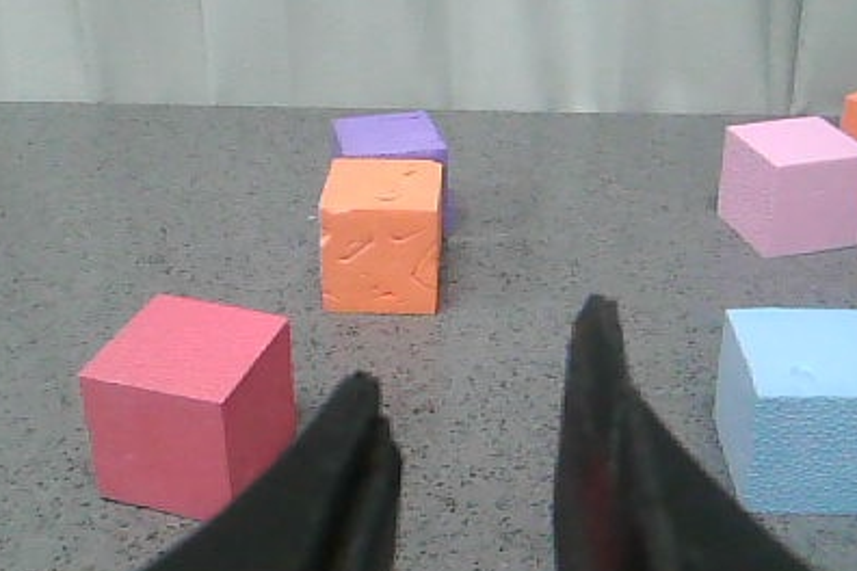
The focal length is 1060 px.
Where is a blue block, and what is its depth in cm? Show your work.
Location: (814, 399)
Edges: (814, 310), (814, 511)
Size in pixels = 511 - 310 = 201 px
Actual size ≈ 8.2 cm
Distance = focal length × actual size / size in pixels = 1060 × 8.2 / 201 = 43.2 cm
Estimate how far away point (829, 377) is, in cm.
41.3
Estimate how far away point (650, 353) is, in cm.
52.9
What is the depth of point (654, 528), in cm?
8.6
